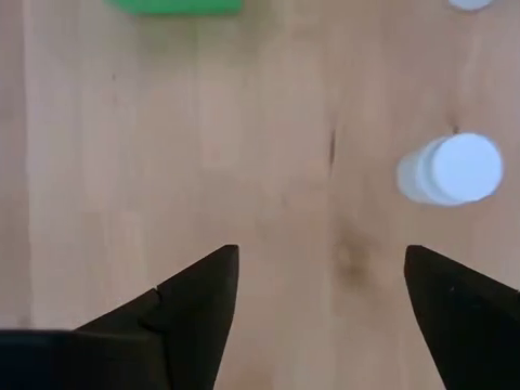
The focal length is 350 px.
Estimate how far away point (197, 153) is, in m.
0.267
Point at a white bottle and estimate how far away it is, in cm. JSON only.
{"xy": [452, 172], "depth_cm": 19.0}
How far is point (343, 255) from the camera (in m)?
0.257
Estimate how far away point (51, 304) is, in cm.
27.7
